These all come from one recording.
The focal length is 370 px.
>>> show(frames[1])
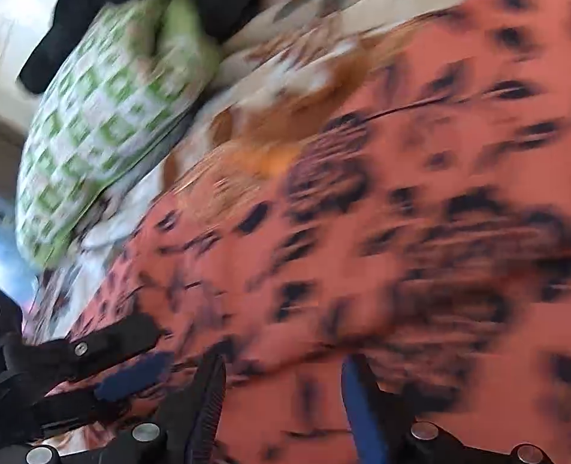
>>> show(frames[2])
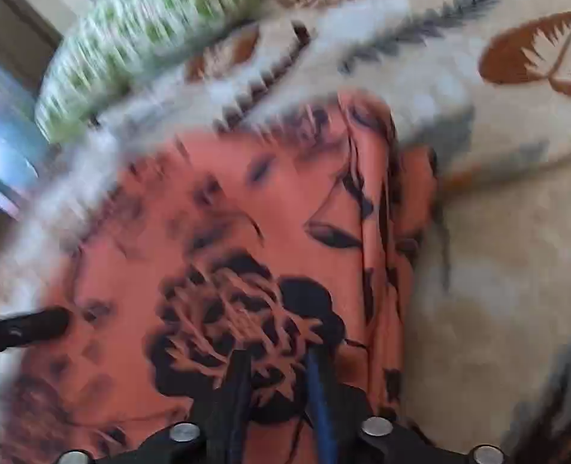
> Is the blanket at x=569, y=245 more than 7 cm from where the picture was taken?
Yep
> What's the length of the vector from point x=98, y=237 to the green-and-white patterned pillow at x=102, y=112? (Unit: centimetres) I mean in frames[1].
I get 17.1 cm.
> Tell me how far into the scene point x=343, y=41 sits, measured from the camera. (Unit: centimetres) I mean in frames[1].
Roughly 28.5 cm.
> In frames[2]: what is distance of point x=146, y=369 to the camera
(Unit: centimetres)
It's roughly 14.0 cm from the lens.
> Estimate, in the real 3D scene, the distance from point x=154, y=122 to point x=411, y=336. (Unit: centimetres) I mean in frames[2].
approx 42.7 cm
